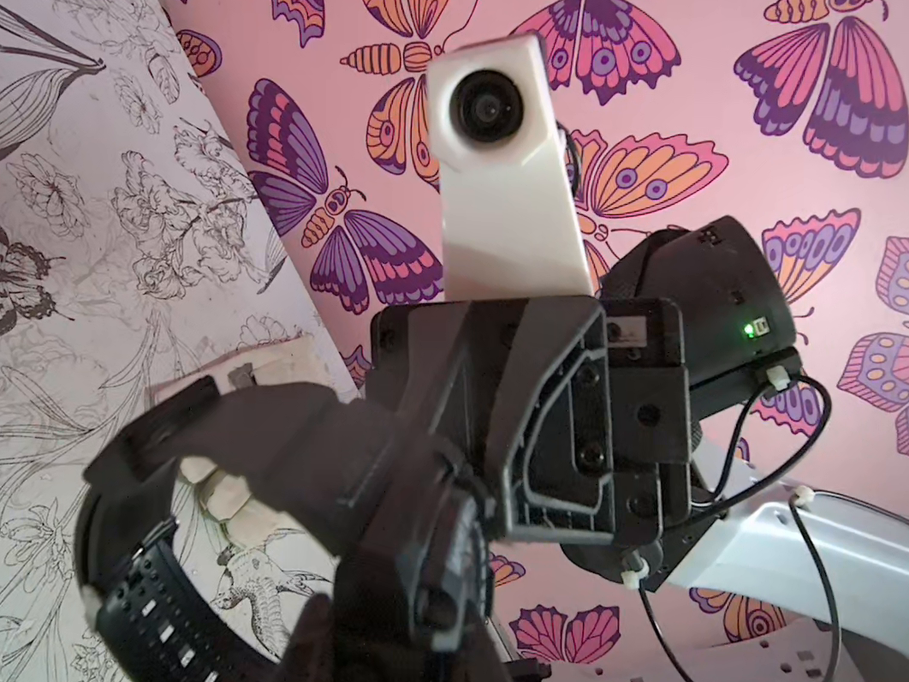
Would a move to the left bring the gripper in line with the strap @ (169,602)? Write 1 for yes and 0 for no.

1

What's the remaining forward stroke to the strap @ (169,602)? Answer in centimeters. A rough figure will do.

about 2 cm

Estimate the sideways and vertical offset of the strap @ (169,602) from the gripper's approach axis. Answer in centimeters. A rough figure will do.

left by 5 cm, down by 2 cm

